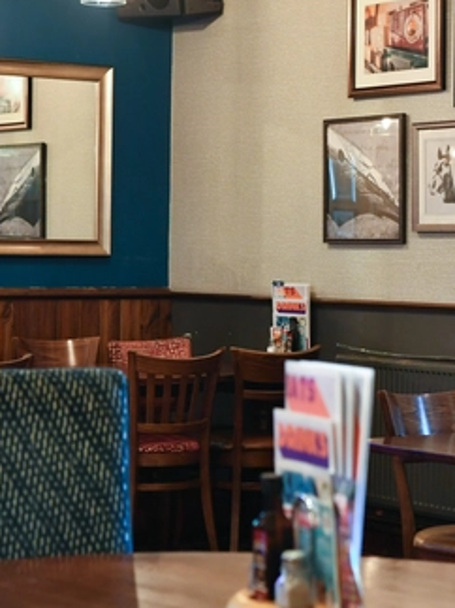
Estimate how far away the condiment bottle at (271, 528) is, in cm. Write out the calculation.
Endpoints: (275, 473), (269, 601)
Actual size ≈ 17.2 cm
Size in the image = √((275 − 269)² + (601 − 473)²) = 128 px
Focal length ≈ 1480 px
Depth = focal length × actual size / size in the image = 1480 × 17.2 / 128 = 198.9 cm
